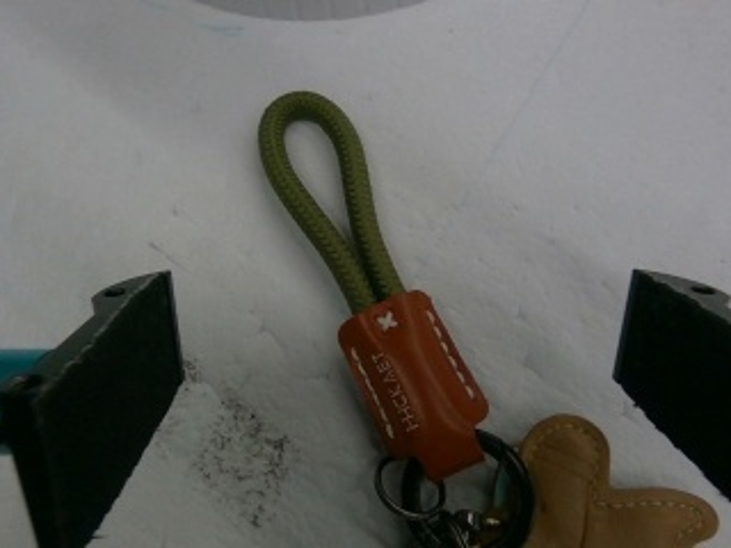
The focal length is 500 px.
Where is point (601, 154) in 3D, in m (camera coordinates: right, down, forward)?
(0.062, -0.032, 0.134)

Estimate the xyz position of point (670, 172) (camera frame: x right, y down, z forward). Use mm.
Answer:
(79, -26, 131)

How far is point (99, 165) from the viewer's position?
13.8 cm

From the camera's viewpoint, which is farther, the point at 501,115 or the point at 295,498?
the point at 501,115

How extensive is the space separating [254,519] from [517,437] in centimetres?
6.3

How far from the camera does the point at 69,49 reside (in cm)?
15.0

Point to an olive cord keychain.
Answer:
(330, 206)

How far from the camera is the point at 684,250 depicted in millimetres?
125

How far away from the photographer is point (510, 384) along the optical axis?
0.12m

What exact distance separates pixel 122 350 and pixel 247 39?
11.0cm

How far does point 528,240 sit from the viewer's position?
127 mm

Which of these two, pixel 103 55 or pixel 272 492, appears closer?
pixel 272 492

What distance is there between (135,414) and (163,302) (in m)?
0.02

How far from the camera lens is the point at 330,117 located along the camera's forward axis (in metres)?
0.14

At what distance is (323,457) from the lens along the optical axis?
0.376 ft

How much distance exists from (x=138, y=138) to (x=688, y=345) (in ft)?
0.46

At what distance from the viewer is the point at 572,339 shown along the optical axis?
12.0cm

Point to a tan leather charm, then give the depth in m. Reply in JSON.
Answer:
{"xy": [592, 489], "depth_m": 0.109}
